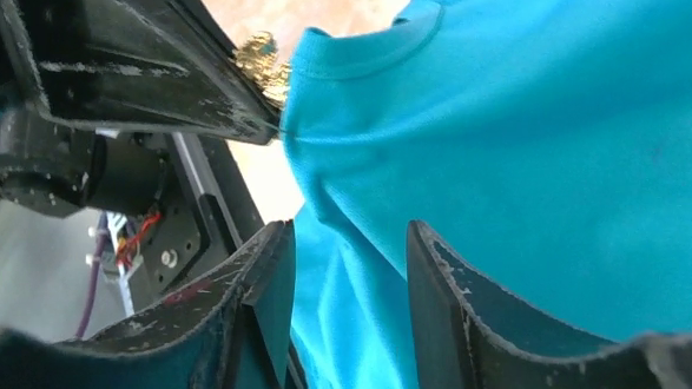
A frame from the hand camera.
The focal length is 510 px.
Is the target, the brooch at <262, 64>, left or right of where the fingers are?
left
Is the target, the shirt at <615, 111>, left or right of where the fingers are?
right
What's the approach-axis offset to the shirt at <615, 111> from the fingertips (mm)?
77 mm
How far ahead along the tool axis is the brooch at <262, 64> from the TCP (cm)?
6 cm
